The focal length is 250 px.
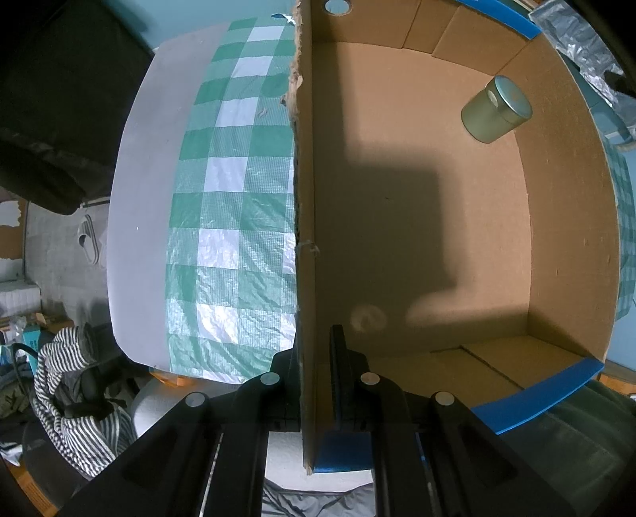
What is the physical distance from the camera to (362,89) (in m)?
0.169

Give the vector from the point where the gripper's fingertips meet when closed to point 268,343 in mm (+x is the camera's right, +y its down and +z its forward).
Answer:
(-38, 25, 52)

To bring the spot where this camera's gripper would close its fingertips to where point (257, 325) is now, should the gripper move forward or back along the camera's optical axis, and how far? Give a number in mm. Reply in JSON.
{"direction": "forward", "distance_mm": 51}

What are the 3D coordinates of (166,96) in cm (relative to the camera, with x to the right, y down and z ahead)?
(-15.6, -17.8, 17.0)

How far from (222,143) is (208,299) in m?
0.130

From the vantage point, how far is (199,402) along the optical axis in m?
0.062

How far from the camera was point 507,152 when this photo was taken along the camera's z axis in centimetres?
17.0

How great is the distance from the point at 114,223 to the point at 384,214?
0.250 metres

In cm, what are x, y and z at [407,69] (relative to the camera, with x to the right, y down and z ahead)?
(8.9, -19.3, 16.7)

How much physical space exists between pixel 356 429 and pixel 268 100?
0.230 metres

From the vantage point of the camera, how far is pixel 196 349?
18.2cm

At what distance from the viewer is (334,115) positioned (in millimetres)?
170

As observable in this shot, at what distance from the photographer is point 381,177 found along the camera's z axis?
0.173 m

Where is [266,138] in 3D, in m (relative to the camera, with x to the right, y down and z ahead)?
(-0.040, -0.104, 0.175)

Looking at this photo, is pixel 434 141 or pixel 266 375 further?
pixel 434 141

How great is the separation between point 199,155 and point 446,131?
217 mm

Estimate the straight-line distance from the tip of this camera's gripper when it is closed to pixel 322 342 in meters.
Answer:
0.052

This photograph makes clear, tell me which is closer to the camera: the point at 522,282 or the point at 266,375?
the point at 266,375

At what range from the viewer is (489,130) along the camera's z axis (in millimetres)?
146

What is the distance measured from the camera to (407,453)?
4.4 centimetres

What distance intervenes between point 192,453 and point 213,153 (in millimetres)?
202

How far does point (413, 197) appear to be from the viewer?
0.174 metres

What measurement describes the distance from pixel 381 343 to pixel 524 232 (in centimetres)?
18.2

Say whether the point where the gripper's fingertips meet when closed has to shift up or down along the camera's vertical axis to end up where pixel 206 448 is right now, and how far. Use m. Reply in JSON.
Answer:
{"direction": "down", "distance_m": 0.018}

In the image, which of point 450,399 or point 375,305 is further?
point 375,305
